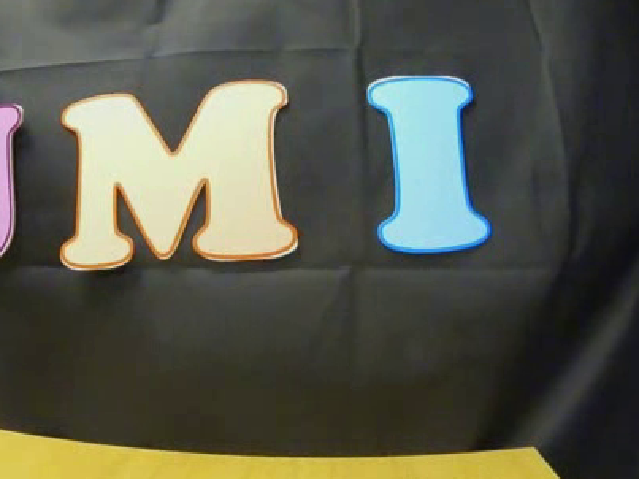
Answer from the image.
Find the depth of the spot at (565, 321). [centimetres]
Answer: 73.1 cm
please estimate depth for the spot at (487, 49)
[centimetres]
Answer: 74.7 cm
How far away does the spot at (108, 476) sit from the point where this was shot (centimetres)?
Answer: 60.5 cm
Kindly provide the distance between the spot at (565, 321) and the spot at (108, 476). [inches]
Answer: 29.4 in
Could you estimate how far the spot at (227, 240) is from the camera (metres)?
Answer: 0.732 m
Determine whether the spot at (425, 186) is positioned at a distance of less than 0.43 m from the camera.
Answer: No
